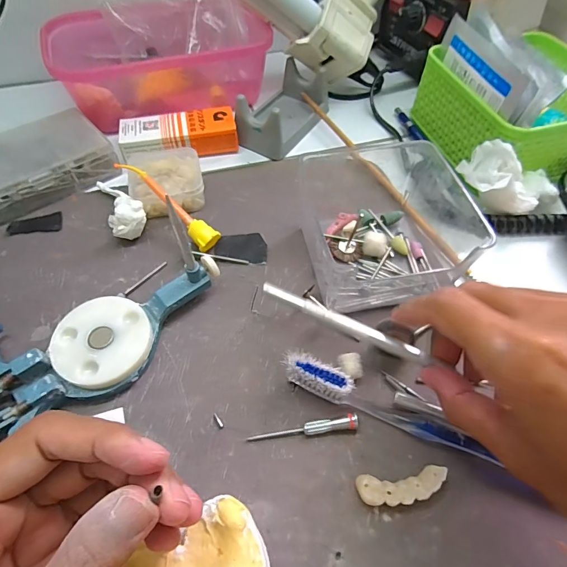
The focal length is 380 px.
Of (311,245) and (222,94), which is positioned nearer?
(311,245)

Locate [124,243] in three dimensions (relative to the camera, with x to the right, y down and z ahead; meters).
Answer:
(-0.116, -0.029, 0.278)

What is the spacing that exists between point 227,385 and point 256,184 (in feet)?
0.57

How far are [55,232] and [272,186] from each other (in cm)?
17.1

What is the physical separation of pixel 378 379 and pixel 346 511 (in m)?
0.07

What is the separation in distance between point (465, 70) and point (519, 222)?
5.08 inches

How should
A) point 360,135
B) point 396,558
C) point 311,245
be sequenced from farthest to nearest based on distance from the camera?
point 360,135 > point 311,245 > point 396,558

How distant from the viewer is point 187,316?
0.815 ft

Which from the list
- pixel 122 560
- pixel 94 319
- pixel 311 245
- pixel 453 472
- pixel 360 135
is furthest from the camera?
pixel 360 135

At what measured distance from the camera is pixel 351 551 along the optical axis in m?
0.18

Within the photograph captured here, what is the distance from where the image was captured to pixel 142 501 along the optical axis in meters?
0.12

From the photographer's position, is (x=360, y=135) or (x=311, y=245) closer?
(x=311, y=245)

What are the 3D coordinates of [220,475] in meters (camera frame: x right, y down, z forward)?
(-0.033, 0.099, 0.196)

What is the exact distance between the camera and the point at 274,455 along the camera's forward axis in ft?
0.67

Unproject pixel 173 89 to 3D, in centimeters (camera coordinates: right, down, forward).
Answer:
(-10.8, -18.9, 37.0)

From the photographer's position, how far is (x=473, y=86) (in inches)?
11.57

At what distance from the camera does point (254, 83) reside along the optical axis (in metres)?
0.38

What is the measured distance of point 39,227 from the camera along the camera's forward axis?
0.28 meters

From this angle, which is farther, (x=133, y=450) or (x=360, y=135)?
(x=360, y=135)

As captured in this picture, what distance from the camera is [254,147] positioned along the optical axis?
34.3cm

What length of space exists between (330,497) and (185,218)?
0.648 feet

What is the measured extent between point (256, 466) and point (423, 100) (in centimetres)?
33.8

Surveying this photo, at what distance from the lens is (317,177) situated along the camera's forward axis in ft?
1.04
